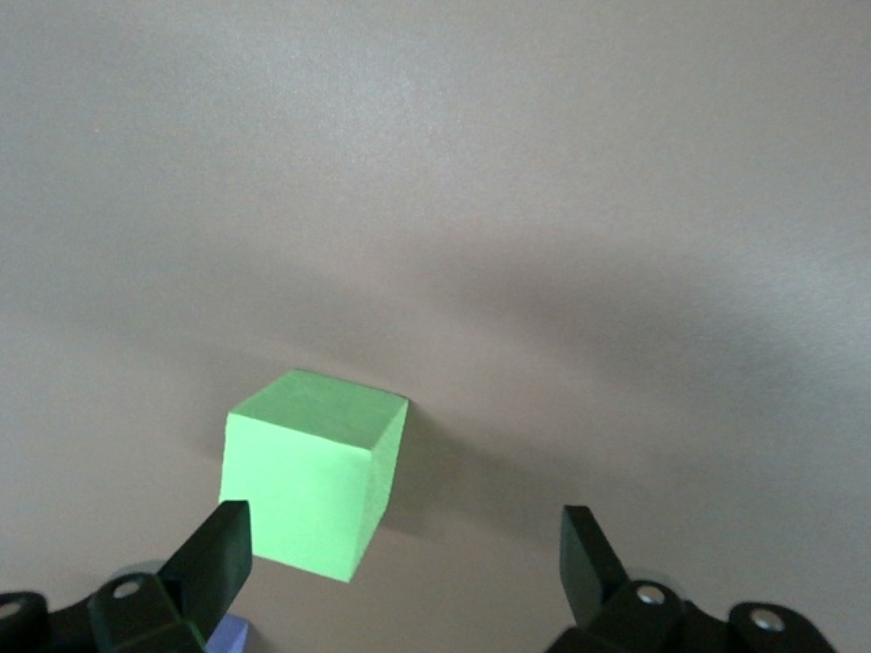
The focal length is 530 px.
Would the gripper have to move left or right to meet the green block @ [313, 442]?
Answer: Looks like left.
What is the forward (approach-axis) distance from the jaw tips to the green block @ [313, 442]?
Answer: Approx. 39 mm.
